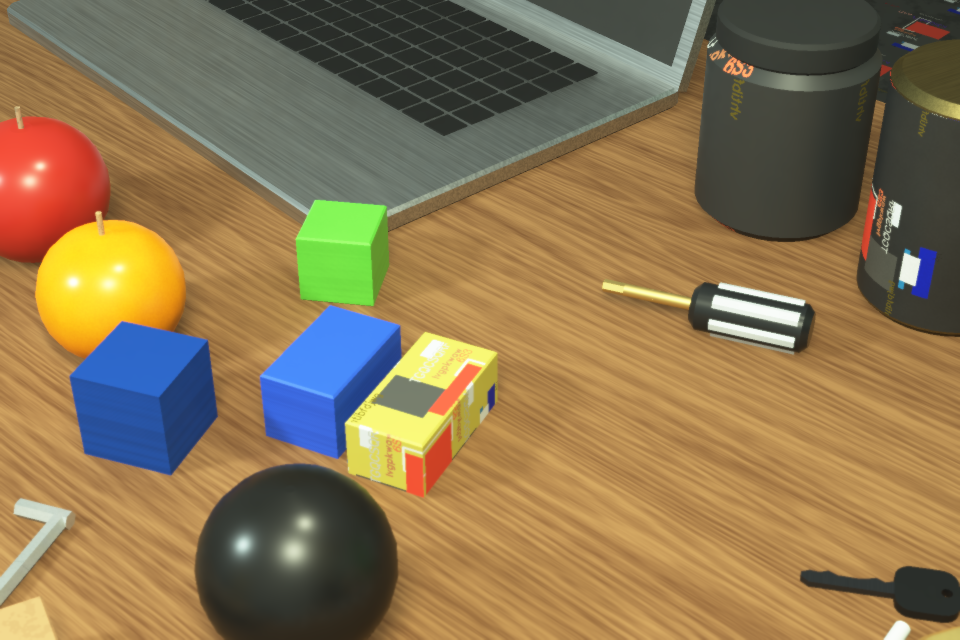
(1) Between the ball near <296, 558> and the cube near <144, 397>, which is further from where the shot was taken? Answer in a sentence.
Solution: The cube is further.
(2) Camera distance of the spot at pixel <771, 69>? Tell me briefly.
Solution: 26.6in.
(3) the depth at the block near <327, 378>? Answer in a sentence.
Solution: The camera is 23.2in from the block near <327, 378>.
